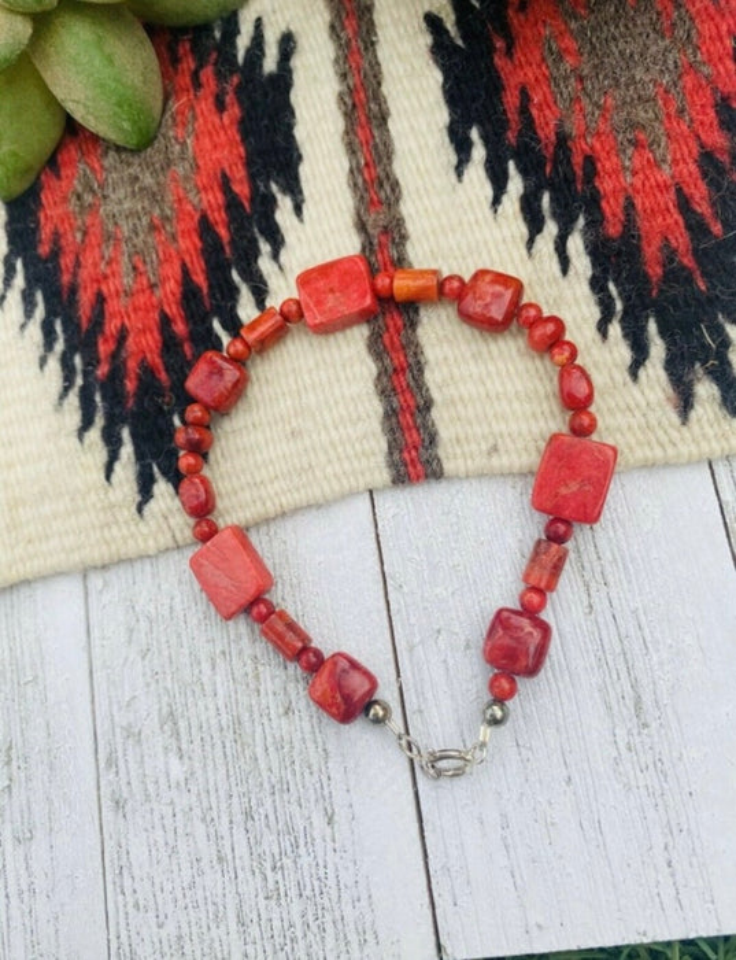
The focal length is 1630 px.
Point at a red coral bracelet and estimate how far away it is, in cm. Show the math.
Pixel: (553, 486)
Edges: (359, 255), (437, 778)
Size in pixels = √((437 − 359)² + (778 − 255)²) = 529 px
Physical size ≈ 7.6 cm
Depth = focal length × physical size ÷ size in pixels = 1630 × 7.6 ÷ 529 = 23.4 cm
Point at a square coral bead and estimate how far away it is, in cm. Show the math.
Pixel: (230, 571)
Edges: (218, 534), (243, 609)
Size in pixels = √((243 − 218)² + (609 − 534)²) = 79 px
Physical size ≈ 1.1 cm
Depth = focal length × physical size ÷ size in pixels = 1630 × 1.1 ÷ 79 = 22.7 cm
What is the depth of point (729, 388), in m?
0.234
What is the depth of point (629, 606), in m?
0.233
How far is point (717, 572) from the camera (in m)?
0.233
